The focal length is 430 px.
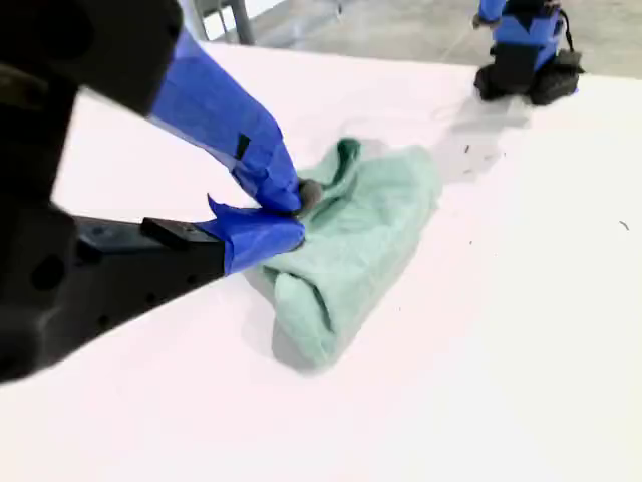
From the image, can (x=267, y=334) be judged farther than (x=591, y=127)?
No

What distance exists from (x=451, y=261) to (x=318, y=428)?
0.408ft

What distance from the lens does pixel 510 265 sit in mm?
251

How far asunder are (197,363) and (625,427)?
7.84 inches

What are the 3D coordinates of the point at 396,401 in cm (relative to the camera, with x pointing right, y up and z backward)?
(2.5, -8.6, -20.3)

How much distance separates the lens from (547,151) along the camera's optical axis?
0.323 meters

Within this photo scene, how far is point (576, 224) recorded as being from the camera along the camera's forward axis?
26.8 centimetres

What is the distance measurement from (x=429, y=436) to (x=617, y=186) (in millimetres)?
216

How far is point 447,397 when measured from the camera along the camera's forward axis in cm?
20.1

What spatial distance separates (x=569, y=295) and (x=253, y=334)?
171 millimetres

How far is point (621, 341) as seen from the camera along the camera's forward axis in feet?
0.692

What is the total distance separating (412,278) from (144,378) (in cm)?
15.4

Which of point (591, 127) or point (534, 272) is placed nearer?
point (534, 272)

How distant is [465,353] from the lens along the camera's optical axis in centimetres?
21.5

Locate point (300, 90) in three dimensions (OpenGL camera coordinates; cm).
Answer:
(-4.2, 15.1, -42.0)

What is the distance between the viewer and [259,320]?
0.244m

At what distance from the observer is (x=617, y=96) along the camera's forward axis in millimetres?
364

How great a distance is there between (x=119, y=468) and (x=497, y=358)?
7.07 inches

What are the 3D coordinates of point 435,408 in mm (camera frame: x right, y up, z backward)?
(42, -88, -198)

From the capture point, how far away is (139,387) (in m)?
0.223
